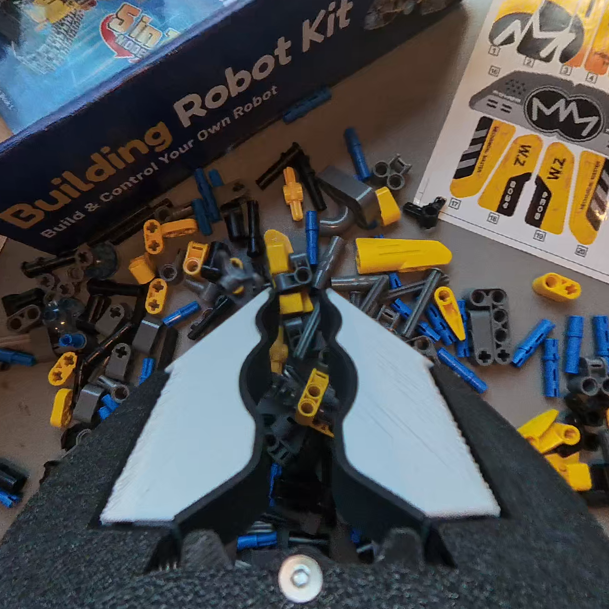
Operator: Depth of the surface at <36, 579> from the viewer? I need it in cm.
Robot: around 5.2 cm
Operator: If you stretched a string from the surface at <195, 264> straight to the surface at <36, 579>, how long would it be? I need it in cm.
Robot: around 12.7 cm
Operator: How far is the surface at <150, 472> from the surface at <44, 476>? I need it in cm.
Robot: around 11.5 cm
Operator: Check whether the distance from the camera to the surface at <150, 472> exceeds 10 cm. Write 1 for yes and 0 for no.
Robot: 0
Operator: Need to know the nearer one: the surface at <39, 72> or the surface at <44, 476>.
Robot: the surface at <44, 476>
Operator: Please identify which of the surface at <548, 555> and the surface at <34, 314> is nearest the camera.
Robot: the surface at <548, 555>
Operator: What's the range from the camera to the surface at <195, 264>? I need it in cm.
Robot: around 16.6 cm
